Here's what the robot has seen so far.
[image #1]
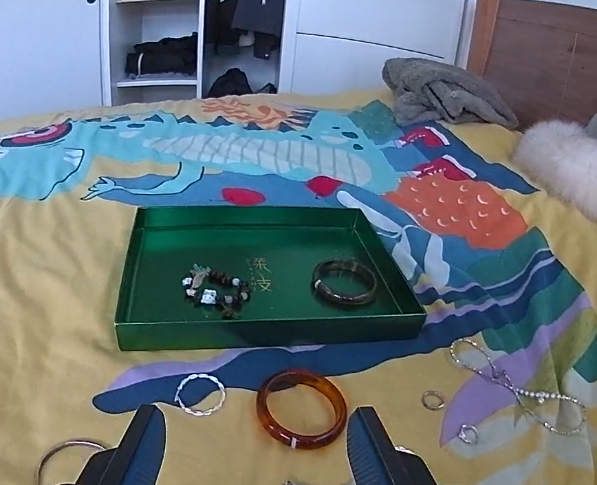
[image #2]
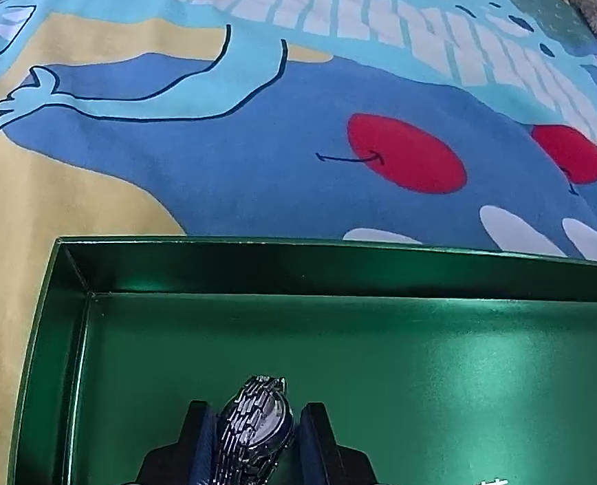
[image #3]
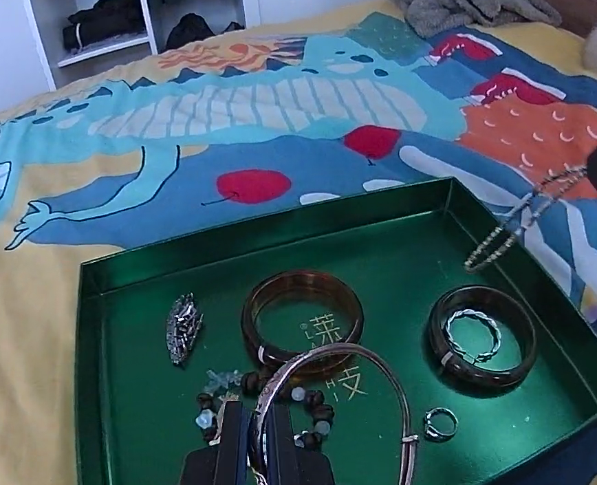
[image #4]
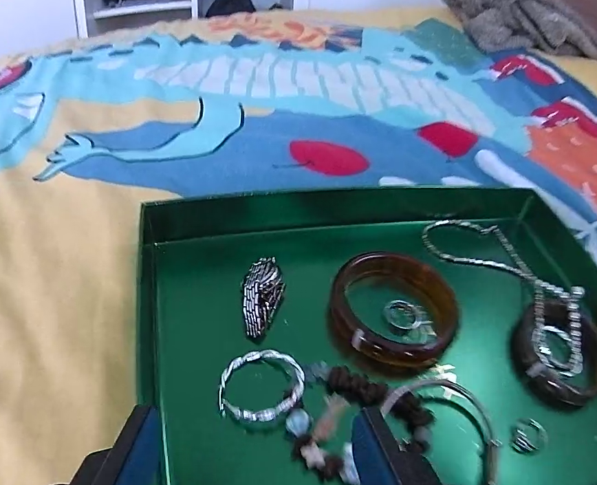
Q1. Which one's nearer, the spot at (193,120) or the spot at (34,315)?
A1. the spot at (34,315)

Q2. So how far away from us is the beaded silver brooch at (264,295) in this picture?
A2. 8.7 in

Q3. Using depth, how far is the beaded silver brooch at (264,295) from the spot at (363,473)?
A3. 5.2 in

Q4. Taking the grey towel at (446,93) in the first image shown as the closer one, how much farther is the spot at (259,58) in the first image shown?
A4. 36.8 in

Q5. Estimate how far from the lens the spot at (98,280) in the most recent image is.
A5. 9.1 in

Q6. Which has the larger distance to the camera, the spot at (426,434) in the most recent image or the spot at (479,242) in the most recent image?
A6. the spot at (479,242) in the most recent image

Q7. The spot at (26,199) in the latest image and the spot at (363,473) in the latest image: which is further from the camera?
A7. the spot at (26,199) in the latest image

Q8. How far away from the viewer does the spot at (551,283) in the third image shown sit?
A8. 9.7 in

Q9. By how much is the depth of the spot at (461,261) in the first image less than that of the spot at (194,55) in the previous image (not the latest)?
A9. 12.9 in

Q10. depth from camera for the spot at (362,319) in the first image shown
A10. 15.5 in

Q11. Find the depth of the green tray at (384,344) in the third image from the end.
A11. 5.9 in

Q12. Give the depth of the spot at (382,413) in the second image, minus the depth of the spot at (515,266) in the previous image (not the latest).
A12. -5.7 in

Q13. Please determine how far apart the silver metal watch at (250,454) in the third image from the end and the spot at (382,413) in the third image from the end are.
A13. 2.0 in

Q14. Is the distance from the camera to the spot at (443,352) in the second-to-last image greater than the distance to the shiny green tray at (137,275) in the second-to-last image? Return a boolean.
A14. false

